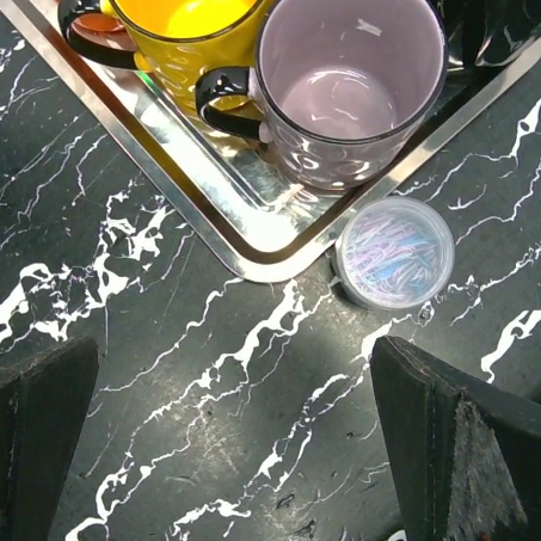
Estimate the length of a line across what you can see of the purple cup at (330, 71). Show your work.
True size ≈ 8.7 cm
Endpoints: (263, 27), (417, 127)
Size in pixels = √((417 − 263)² + (127 − 27)²) = 184 px
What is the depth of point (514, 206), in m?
0.293
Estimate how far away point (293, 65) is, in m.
0.269
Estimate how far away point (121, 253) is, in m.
0.310
